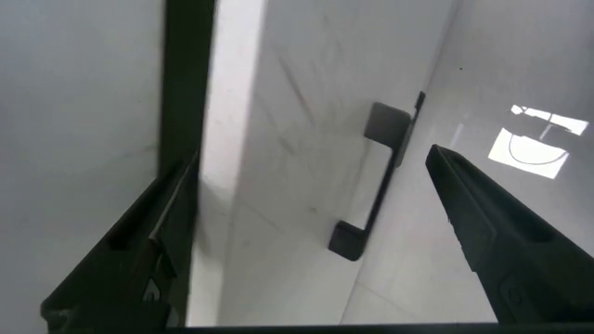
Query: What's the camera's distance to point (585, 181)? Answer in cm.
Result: Roughly 39 centimeters.
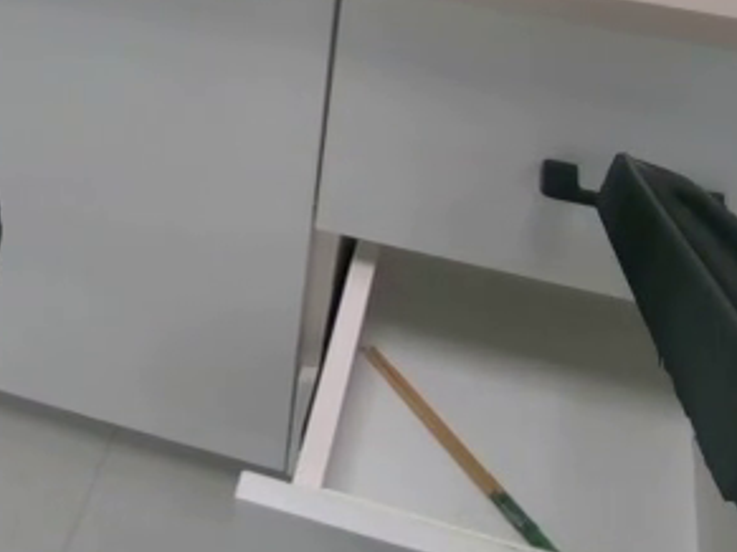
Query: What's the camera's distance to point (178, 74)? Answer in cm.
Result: Roughly 48 centimeters.
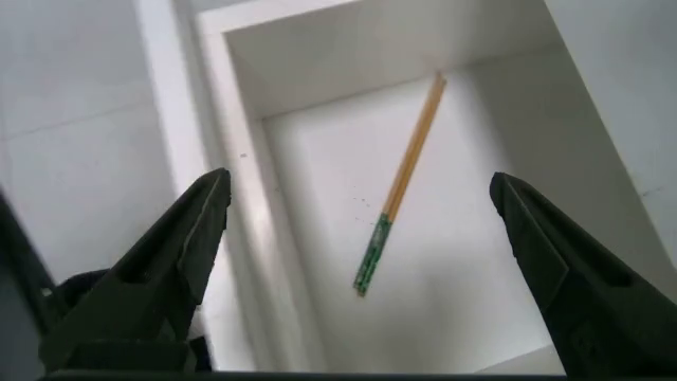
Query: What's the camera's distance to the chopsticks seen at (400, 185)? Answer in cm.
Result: Roughly 35 centimeters.
